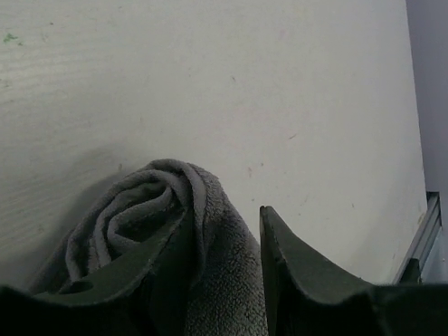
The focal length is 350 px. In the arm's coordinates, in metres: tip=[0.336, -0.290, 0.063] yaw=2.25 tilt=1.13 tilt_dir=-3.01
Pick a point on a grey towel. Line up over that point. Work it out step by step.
Grey towel: pixel (226, 329)
Going straight down, the gripper lands at: (228, 211)
Offset right in the picture ≈ -0.007 m
Offset up in the picture ≈ -0.045 m
Picture right, in the arm's axes = (cos(yaw), sin(yaw)) = (cos(2.25), sin(2.25)) = (-0.628, 0.778)
Picture up, in the arm's axes = (-sin(yaw), cos(yaw)) = (-0.778, -0.628)
Move = offset right × picture right + offset up × picture up = -0.007 × (-0.628, 0.778) + (-0.045) × (-0.778, -0.628) = (0.039, 0.023) m
Target = tip + move = (0.336, -0.290) + (0.039, 0.023) = (0.375, -0.267) m
Length of the move = √(0.039² + 0.023²) = 0.045 m
Lined up before the move (within 0.02 m)? 0.045 ≥ 0.02, so no
